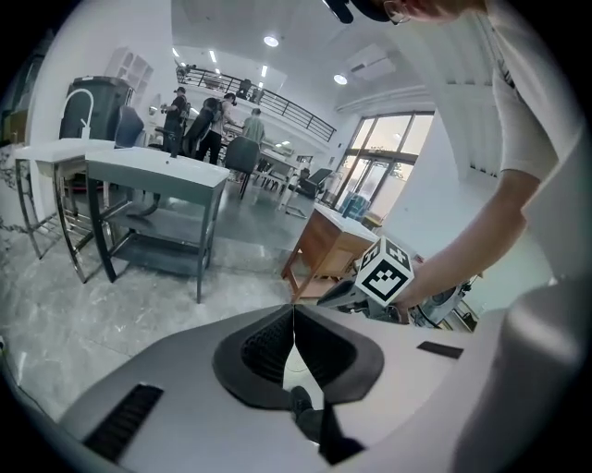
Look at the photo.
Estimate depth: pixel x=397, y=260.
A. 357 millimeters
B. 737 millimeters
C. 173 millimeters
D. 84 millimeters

C

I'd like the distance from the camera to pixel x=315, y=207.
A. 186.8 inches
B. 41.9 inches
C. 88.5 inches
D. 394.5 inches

B

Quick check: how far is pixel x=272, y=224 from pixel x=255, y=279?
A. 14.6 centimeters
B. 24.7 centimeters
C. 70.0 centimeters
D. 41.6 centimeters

C

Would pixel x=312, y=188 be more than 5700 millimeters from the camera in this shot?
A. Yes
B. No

B

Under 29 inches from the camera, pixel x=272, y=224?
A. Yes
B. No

B

